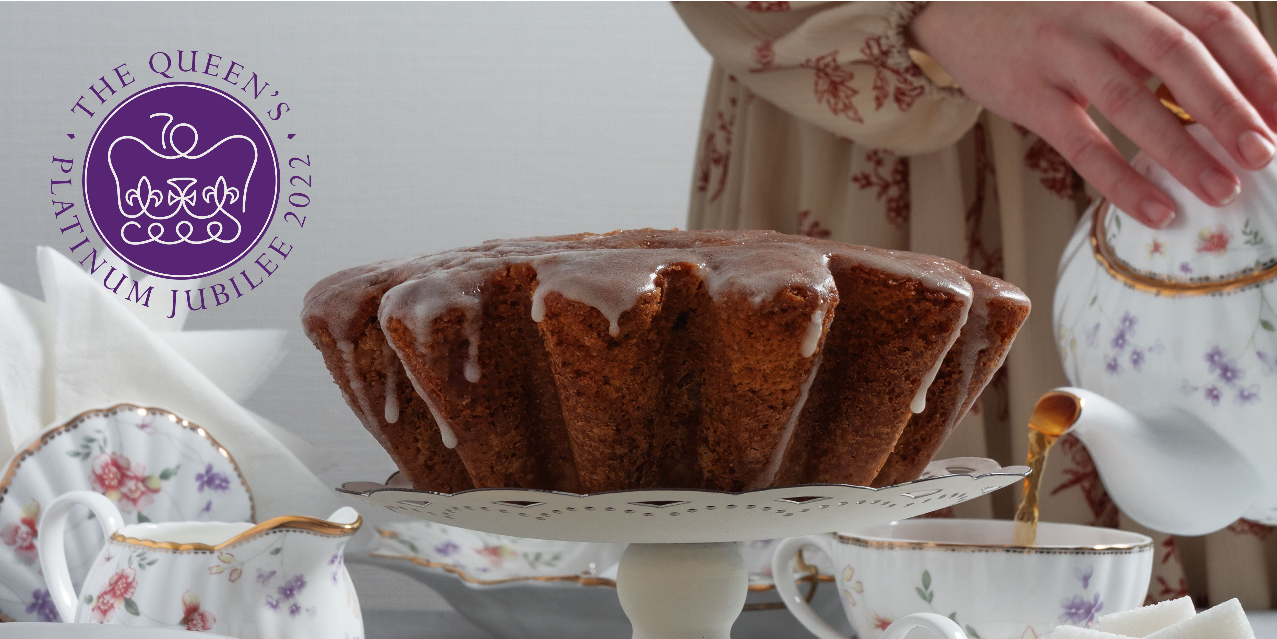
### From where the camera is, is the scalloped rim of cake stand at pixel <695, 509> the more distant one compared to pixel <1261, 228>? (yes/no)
No.

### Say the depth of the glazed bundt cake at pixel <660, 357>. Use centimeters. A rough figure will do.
Approximately 41 cm.

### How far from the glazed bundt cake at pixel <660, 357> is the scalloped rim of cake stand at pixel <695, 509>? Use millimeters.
Approximately 56 mm.

